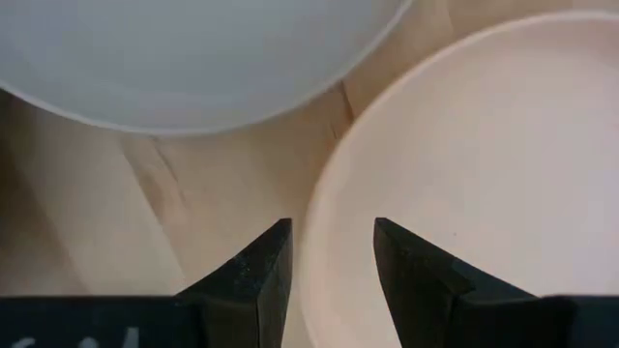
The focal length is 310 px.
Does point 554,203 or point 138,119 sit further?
point 554,203

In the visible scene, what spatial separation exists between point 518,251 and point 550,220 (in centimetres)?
2.0

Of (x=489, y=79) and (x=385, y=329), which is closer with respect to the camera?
(x=489, y=79)

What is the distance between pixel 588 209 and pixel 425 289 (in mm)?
123

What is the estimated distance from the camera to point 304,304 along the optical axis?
5.49 inches

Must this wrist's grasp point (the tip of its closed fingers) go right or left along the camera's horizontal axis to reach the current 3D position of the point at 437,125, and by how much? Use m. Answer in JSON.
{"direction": "right", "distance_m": 0.042}

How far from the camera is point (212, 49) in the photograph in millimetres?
116

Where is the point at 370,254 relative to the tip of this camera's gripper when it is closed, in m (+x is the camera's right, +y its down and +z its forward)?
(0.018, 0.017, 0.030)

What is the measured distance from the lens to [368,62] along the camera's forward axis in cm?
12.0

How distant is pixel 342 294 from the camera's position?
14.2cm

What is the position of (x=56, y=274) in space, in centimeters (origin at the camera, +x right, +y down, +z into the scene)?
(-10.9, 4.3, 13.4)

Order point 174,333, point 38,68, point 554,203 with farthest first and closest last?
point 554,203 → point 38,68 → point 174,333

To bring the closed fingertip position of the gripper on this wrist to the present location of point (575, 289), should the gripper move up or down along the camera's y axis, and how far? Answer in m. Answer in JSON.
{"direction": "down", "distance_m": 0.036}

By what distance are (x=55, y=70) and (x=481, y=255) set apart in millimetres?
190

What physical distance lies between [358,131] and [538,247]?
103mm

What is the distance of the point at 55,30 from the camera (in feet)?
0.367

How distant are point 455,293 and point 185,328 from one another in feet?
0.162

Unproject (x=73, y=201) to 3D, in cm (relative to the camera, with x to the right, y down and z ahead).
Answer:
(-9.6, 1.1, 12.7)

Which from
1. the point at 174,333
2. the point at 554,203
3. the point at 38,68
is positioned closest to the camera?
the point at 174,333

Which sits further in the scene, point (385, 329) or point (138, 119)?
point (385, 329)

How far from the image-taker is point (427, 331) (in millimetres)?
69

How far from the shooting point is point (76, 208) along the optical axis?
127mm

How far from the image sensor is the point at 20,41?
0.112 meters

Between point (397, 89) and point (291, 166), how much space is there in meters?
0.051

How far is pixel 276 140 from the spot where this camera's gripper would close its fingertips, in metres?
0.043

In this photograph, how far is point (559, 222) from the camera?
0.141 meters

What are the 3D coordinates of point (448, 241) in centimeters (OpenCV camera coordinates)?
(6.3, 2.9, 13.9)
